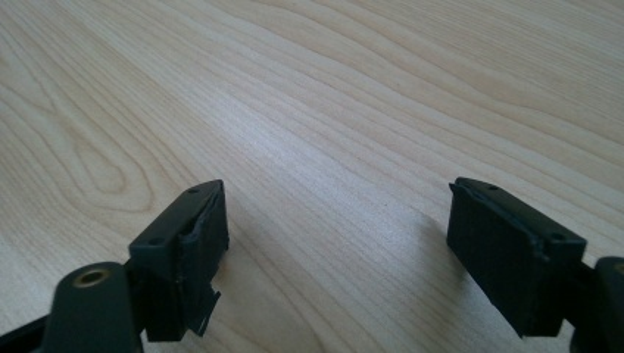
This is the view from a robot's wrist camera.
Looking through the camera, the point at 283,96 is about 5.4 inches away.
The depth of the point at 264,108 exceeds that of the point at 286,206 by 0.9 inches.
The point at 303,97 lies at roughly 5.4 inches from the camera.
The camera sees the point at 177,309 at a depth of 2.5 inches.
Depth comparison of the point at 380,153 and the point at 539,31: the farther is the point at 539,31.
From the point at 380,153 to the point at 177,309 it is 3.4 inches.
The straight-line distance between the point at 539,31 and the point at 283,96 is 5.2 inches.
